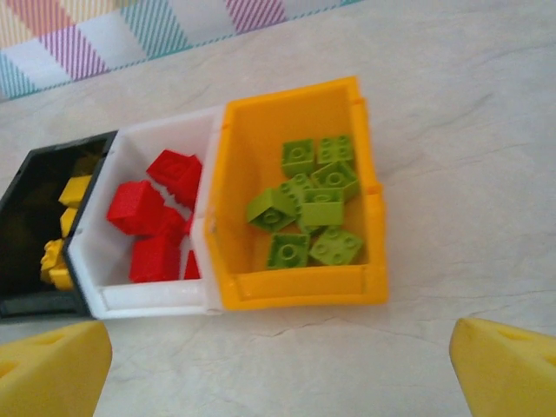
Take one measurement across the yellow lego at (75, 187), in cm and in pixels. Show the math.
Actual span: about 3.7 cm
Edges: (67, 206), (80, 177)
Span in the image = sqrt((80 - 67)^2 + (206 - 177)^2) = 32 px
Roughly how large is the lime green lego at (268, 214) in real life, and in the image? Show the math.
Actual span: about 3.7 cm
Edges: (257, 226), (287, 196)
Span in the image = sqrt((287 - 257)^2 + (226 - 196)^2) = 42 px
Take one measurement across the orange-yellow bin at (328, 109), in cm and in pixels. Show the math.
Actual span: about 12.2 cm
Edges: (210, 197), (381, 189)
Span in the image = sqrt((381 - 210)^2 + (197 - 189)^2) = 171 px
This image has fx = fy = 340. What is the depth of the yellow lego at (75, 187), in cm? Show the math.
Depth = focal length * actual span / span in the image = 340 * 3.7 / 32 = 39.3 cm
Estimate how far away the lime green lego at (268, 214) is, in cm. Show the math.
Depth = focal length * actual span / span in the image = 340 * 3.7 / 42 = 30.0 cm
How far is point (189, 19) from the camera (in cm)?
55.9
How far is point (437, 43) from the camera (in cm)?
39.5
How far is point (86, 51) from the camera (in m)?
0.615
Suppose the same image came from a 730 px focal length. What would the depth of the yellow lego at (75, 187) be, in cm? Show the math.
Depth = focal length * actual span / span in the image = 730 * 3.7 / 32 = 84.4 cm
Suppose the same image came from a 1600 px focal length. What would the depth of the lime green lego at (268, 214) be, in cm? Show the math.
Depth = focal length * actual span / span in the image = 1600 * 3.7 / 42 = 141.0 cm
